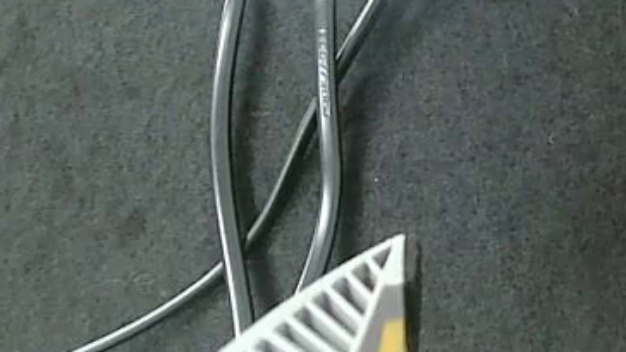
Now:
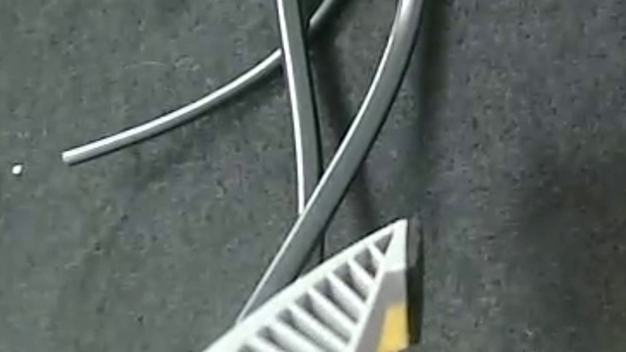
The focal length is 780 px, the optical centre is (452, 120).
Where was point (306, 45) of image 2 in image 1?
[244, 254]
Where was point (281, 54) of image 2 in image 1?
[222, 263]
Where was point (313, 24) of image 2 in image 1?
[250, 238]
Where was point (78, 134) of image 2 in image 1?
[46, 349]
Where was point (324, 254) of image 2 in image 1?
out of view
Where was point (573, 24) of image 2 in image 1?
[459, 222]
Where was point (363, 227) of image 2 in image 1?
out of view
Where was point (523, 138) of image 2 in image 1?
[426, 320]
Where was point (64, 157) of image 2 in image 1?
out of view
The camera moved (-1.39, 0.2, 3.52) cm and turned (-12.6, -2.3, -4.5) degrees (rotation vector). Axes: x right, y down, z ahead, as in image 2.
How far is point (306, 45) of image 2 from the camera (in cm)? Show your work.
Match in image 1: (244, 254)
Lens distortion: small
Corrected for the turn = (244, 254) rotated by (12.6, 2.3, 4.5) degrees = (276, 66)
Shift in x = 276 − 306 = -30 px
Pixels from centre = 276 − 452 = -176 px
Depth = (focal length × move right − pixels from centre × move ahead) ÷ shift = (780 × (-1.39) − (-176) × 3.52) ÷ (-30) = (-1084.2 − (-619.52)) ÷ (-30) = -464.68 ÷ (-30) = 15.5 cm
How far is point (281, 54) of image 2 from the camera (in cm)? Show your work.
Match in image 1: (222, 263)
Lens distortion: small
Corrected for the turn = (222, 263) rotated by (12.6, 2.3, 4.5) degrees = (255, 73)
Shift in x = 255 − 281 = -26 px
Pixels from centre = 255 − 452 = -197 px
Depth = (focal length × move right − pixels from centre × move ahead) ÷ shift = (780 × (-1.39) − (-197) × 3.52) ÷ (-26) = (-1084.2 − (-693.44)) ÷ (-26) = -390.76 ÷ (-26) = 15.0 cm
